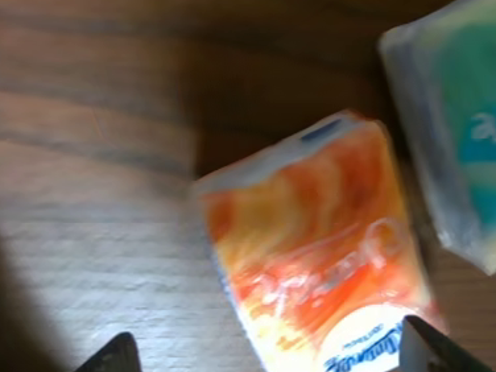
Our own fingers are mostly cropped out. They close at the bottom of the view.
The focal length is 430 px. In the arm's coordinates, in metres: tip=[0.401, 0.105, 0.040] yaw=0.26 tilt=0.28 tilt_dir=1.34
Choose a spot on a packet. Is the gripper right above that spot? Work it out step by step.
Packet: pixel (305, 209)
Spot straight below the gripper: (249, 336)
Offset right in the picture ≈ 0.014 m
Offset up in the picture ≈ 0.033 m
Picture right, in the arm's axes = (cos(yaw), sin(yaw)) = (cos(0.26), sin(0.26)) = (0.966, 0.257)
Picture up, in the arm's axes = (-sin(yaw), cos(yaw)) = (-0.257, 0.966)
Move = offset right × picture right + offset up × picture up = 0.014 × (0.966, 0.257) + 0.033 × (-0.257, 0.966) = (0.005, 0.035) m
New position = tip + move = (0.401, 0.105) + (0.005, 0.035) = (0.406, 0.140) m
Length of the move = √(0.005² + 0.035²) = 0.035 m
Lined up (within 0.02 m)? 0.035 ≥ 0.02, so no
